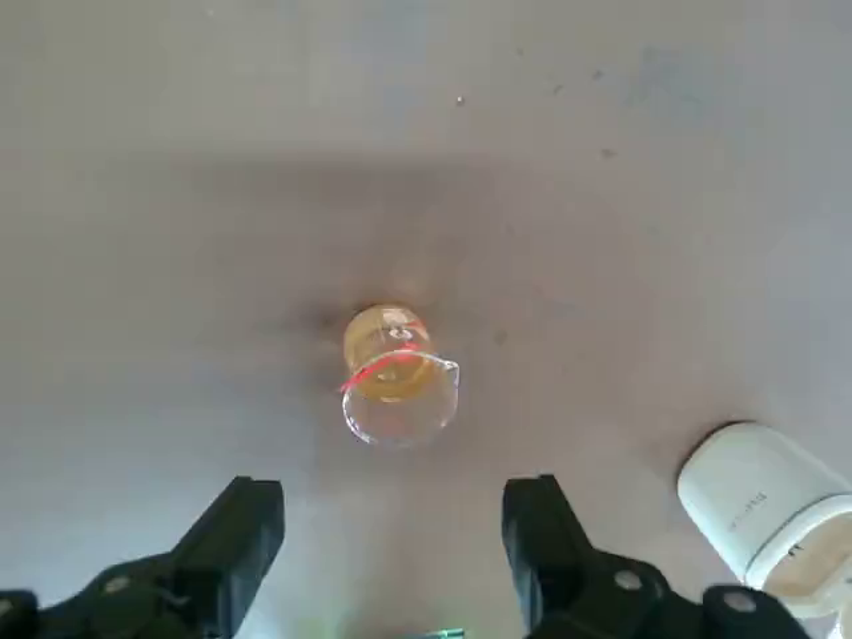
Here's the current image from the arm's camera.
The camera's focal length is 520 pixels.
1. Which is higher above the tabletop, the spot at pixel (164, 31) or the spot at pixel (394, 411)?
The spot at pixel (394, 411) is higher.
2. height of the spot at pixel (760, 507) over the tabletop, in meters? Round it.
Its height is 0.09 m.
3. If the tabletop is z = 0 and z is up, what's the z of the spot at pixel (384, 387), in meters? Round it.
It's 0.04 m up.
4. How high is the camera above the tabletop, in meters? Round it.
The camera is at 0.39 m.
